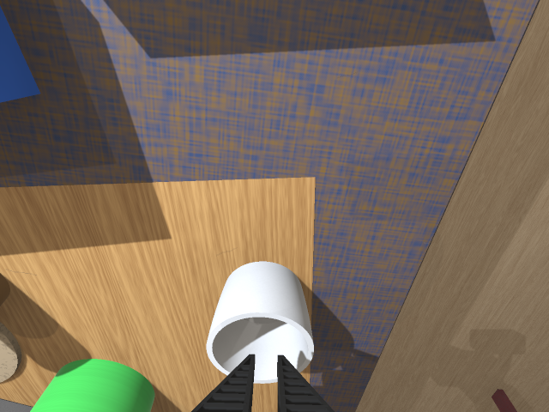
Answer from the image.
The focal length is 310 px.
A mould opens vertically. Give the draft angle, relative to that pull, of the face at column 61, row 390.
2 degrees
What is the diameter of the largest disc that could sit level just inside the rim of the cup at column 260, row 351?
0.048 metres
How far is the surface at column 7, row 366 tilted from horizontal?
0 degrees
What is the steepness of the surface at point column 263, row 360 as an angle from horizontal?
87 degrees
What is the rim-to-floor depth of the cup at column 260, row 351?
0.035 metres
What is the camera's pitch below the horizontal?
62 degrees
